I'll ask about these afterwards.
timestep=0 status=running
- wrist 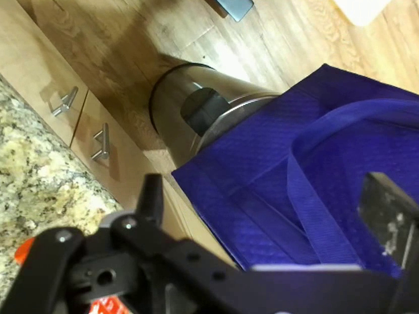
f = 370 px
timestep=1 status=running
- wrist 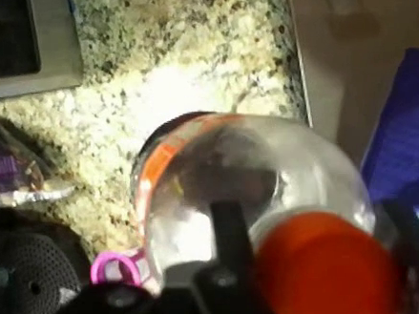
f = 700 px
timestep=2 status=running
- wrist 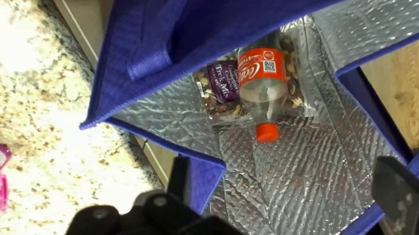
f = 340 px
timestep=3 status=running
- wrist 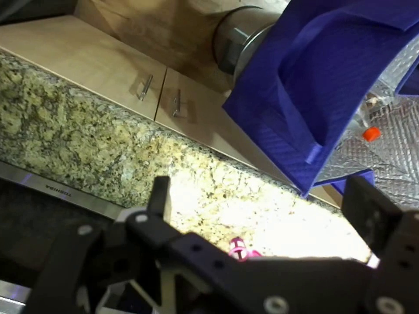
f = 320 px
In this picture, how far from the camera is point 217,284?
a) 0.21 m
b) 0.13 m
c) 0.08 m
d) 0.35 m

c

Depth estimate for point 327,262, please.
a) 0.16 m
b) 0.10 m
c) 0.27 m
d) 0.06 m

b

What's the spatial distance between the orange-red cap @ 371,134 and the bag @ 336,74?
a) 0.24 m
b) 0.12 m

a

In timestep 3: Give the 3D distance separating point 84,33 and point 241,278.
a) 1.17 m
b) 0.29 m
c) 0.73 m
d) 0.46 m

a

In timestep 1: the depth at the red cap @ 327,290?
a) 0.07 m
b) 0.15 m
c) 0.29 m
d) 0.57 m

b

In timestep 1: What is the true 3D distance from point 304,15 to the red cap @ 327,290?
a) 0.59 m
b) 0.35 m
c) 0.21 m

a

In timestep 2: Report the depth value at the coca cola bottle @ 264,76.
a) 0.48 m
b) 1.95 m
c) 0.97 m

a

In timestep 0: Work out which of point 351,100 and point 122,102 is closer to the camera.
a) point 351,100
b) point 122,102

a

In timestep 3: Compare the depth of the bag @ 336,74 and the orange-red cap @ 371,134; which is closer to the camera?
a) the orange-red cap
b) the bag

b

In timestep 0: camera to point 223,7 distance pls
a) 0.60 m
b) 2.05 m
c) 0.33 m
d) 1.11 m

d

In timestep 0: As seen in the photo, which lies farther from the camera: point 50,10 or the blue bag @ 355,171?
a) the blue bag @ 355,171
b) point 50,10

b

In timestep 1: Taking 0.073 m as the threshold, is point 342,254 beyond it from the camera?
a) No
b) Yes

b

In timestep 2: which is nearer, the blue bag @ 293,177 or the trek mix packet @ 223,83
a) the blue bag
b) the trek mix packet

a

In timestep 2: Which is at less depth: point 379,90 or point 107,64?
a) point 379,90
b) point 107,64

b

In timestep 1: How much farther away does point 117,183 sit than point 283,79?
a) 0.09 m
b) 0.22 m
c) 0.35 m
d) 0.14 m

a

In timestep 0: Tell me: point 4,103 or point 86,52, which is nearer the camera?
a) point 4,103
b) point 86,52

a

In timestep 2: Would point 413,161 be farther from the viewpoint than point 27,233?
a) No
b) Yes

a

